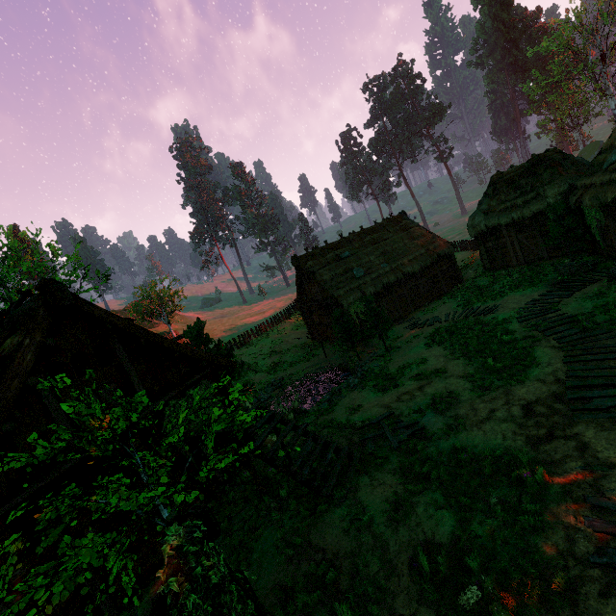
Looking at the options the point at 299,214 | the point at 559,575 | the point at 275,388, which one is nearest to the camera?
the point at 559,575

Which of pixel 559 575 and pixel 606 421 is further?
pixel 606 421

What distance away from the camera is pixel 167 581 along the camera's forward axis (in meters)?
2.97

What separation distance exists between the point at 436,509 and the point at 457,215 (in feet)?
265

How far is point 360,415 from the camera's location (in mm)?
11703

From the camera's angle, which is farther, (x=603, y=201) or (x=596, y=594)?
(x=603, y=201)

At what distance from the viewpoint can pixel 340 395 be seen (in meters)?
15.3

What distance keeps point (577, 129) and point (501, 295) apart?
6031cm

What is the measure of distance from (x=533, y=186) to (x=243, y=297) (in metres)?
61.0

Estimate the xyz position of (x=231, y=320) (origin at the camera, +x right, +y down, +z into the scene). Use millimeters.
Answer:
(-13951, 2194, 56156)

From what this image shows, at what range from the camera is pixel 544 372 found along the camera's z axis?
9.45m

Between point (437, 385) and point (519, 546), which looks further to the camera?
point (437, 385)

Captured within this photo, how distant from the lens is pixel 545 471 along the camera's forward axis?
6.15 m

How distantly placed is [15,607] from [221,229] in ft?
240

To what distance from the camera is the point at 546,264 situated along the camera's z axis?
63.8ft

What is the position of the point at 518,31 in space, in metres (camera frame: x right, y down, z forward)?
(39.41, -51.86, 57.72)

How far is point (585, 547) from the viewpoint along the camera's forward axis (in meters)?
4.75

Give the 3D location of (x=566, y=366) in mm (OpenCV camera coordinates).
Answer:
(7814, 1761, 9312)

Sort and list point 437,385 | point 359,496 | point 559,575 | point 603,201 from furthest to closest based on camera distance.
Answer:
point 603,201 > point 437,385 > point 359,496 > point 559,575

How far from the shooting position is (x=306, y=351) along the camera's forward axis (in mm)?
26922

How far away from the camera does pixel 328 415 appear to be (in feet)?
44.1

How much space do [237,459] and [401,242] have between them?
862 inches

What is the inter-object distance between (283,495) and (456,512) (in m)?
4.34
